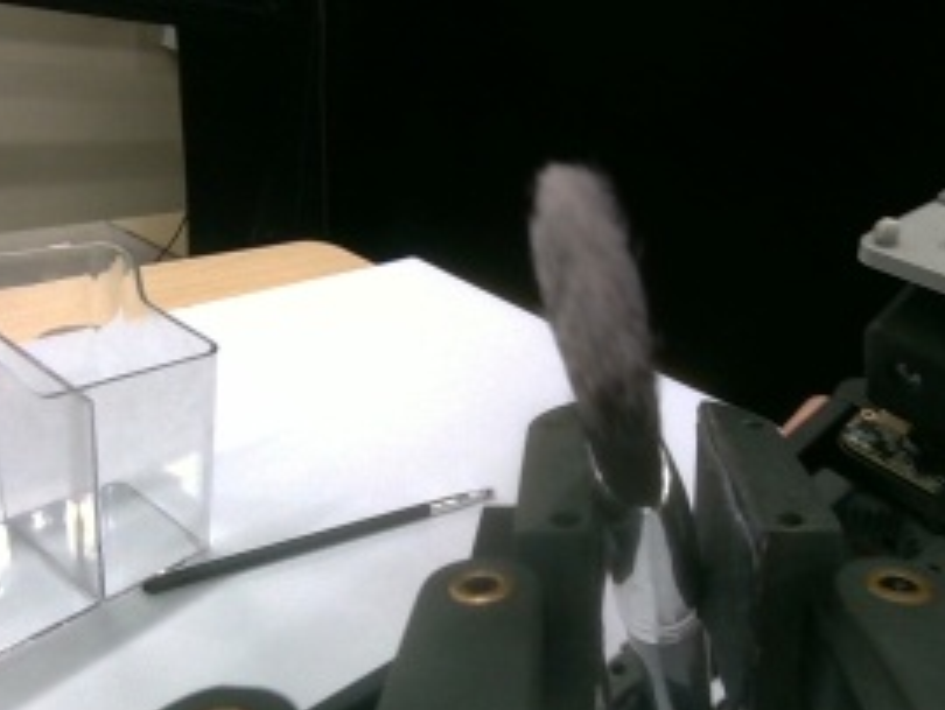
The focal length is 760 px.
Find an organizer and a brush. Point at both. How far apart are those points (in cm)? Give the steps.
Organizer: pixel (26, 382), depth ~ 19.3 cm
Brush: pixel (638, 547), depth ~ 8.4 cm
Difference in the image plane ~ 14.9 cm
Depth difference = 19.3 - 8.4 = 10.9 cm
Straight-line distance = sqrt(difference in the image plane**2 + depth difference**2) = sqrt(14.9**2 + 10.9**2) = 18.5 cm
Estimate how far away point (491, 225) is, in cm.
113.5
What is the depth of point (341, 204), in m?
1.290
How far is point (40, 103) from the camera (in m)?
1.264
